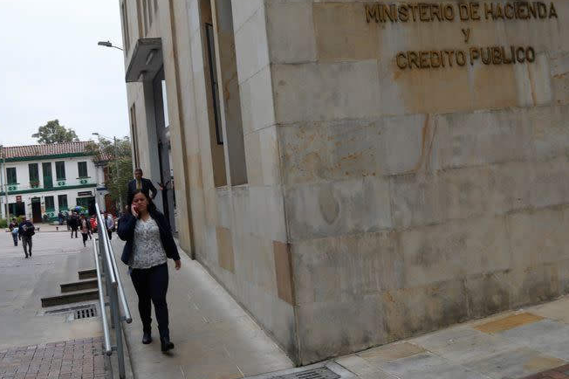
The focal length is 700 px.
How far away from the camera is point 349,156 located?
712 cm

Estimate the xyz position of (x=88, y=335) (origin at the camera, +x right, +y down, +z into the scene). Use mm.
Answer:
(-2560, 1910, 9020)

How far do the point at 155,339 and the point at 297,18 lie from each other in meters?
3.87

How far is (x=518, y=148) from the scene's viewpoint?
7808 mm

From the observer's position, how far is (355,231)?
7088mm

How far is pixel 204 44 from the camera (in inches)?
417

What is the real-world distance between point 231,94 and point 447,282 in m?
3.74

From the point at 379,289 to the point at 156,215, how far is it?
2.51 meters

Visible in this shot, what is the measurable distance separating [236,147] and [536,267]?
4.00 m

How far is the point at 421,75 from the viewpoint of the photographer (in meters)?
7.50

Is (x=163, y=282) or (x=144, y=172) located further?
(x=144, y=172)

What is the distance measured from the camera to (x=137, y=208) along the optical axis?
24.2ft

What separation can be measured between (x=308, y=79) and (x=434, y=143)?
1.56m

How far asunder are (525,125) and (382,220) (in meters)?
2.09

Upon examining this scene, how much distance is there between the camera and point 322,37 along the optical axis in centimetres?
709

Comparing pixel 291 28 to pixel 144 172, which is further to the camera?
pixel 144 172

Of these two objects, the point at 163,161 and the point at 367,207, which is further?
the point at 163,161

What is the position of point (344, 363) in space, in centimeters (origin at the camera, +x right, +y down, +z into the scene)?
(58, 168, 671)

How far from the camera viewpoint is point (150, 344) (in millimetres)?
7687

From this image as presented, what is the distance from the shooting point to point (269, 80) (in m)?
6.93

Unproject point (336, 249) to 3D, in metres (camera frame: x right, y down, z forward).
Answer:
(0.52, 0.60, 7.00)
